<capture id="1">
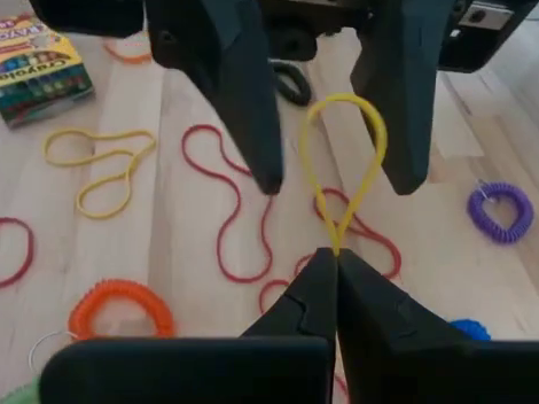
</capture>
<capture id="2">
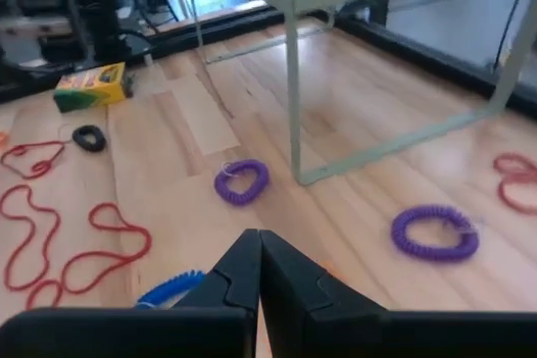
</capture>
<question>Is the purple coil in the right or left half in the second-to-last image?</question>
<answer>right</answer>
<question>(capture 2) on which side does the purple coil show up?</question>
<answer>right</answer>
